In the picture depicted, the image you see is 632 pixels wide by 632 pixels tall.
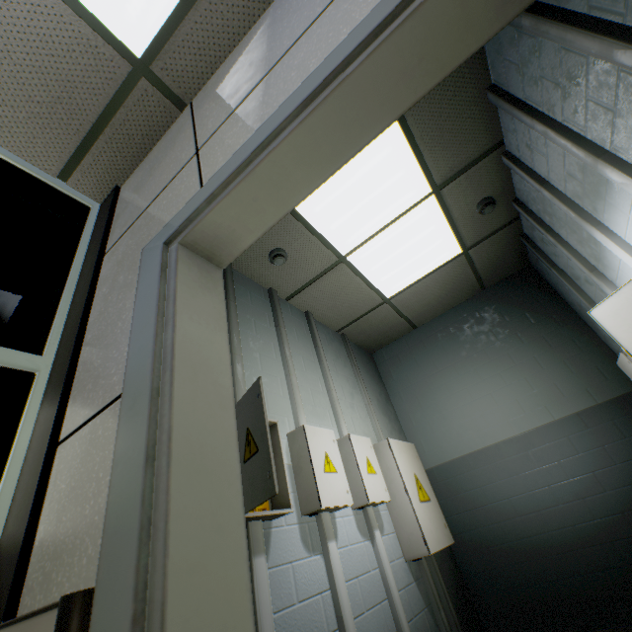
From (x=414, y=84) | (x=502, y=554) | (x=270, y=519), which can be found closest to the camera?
(x=414, y=84)

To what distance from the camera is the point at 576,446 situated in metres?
3.07

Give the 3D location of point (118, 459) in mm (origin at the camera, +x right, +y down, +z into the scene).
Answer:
(-474, 346, 761)

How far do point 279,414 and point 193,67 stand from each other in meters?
2.16

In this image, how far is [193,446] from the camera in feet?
2.43

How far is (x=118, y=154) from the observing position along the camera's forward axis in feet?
6.38

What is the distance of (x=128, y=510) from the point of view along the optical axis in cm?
66

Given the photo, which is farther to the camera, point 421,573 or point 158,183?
point 421,573

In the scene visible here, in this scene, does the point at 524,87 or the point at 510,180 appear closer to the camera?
the point at 524,87

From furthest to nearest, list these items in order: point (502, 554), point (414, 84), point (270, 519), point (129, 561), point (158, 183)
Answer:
point (502, 554) → point (270, 519) → point (158, 183) → point (414, 84) → point (129, 561)

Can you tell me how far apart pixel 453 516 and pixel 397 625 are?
1716 millimetres

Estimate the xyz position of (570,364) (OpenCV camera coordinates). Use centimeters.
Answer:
(269, 52, 334)

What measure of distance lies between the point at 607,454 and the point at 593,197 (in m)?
2.48

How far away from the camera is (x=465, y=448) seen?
11.9 feet

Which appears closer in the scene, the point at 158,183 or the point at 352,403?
the point at 158,183

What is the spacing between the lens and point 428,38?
2.71 ft

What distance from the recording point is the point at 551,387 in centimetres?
336

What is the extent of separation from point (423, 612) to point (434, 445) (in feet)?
5.64

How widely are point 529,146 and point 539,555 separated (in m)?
3.54

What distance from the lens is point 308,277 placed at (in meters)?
3.19

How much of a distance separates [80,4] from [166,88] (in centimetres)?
43

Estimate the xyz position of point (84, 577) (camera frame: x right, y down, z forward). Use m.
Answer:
(-0.53, 0.59, 0.72)

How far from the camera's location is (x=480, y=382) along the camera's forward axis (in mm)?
3781
